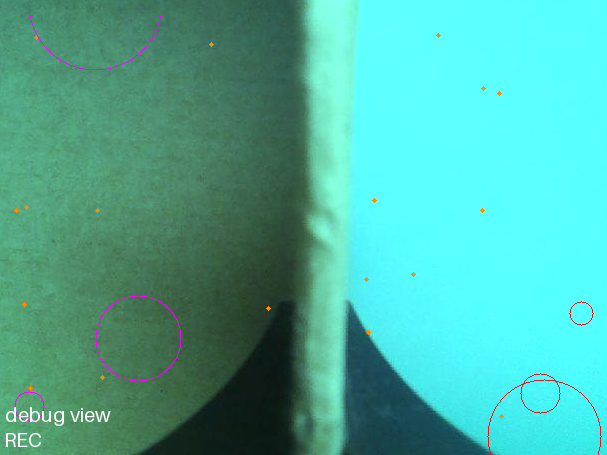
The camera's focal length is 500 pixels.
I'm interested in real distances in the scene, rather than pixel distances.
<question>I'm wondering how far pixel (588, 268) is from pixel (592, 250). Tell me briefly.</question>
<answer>About 0.4 inches apart.</answer>
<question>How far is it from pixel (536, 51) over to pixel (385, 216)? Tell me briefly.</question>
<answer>~4.6 inches</answer>
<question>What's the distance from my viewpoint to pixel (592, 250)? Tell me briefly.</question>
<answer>Looks like 10.3 inches.</answer>
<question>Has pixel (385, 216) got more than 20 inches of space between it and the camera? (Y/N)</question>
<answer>N</answer>
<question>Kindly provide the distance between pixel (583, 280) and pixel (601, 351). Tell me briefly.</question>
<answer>I get 1.5 inches.</answer>
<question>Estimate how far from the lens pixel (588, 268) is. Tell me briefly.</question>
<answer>Roughly 10.3 inches from the viewpoint.</answer>
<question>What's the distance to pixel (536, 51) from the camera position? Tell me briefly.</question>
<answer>Approximately 10.0 inches.</answer>
